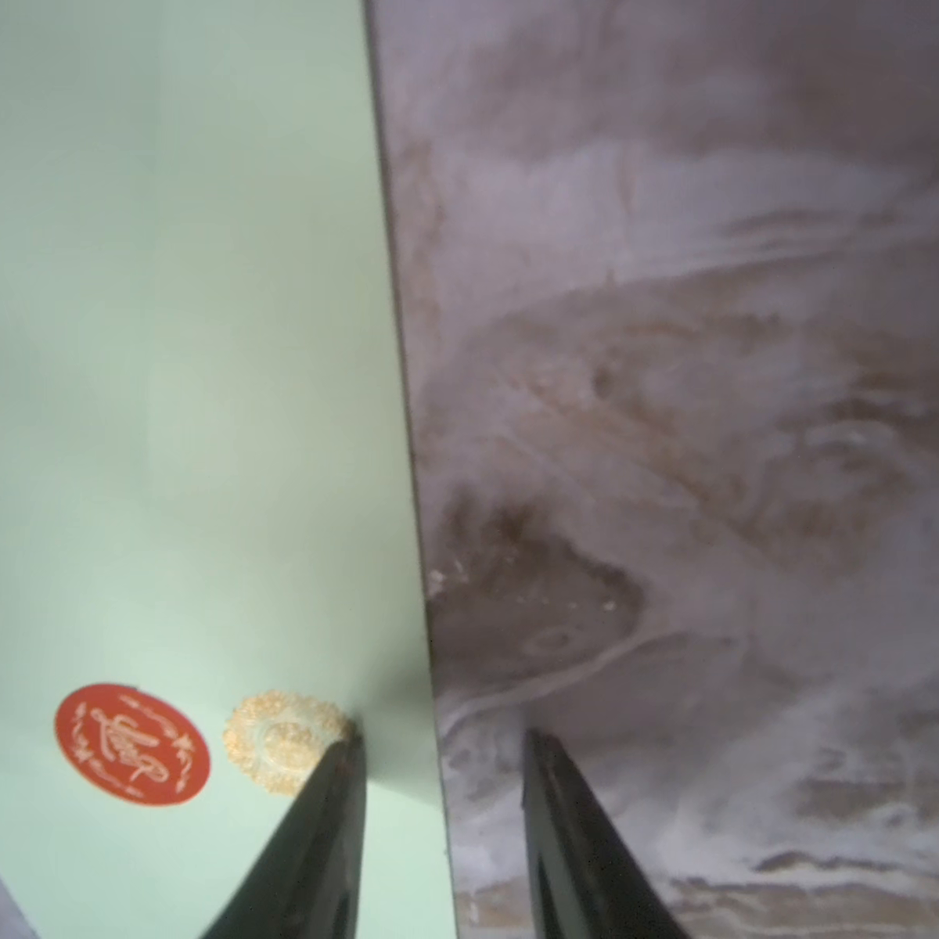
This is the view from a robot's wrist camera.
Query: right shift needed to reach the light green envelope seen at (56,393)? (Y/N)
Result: N
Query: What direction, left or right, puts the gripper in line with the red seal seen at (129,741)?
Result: left
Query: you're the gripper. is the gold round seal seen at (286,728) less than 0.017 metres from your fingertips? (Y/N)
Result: N
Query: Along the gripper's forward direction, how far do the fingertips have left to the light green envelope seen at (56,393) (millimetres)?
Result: approx. 8 millimetres
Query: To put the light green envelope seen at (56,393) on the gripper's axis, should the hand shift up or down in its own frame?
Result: up
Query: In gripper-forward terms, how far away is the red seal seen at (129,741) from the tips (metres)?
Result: approx. 0.007 metres
